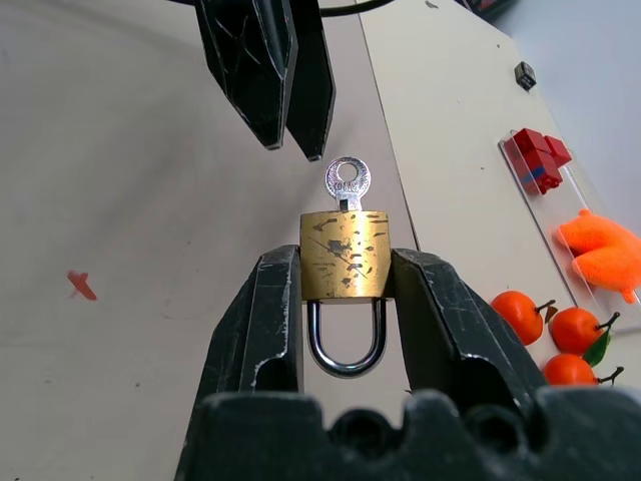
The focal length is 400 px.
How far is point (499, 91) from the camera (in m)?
0.56
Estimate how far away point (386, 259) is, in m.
0.10
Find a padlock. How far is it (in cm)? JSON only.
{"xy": [346, 253], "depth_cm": 9.7}
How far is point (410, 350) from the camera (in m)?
0.09
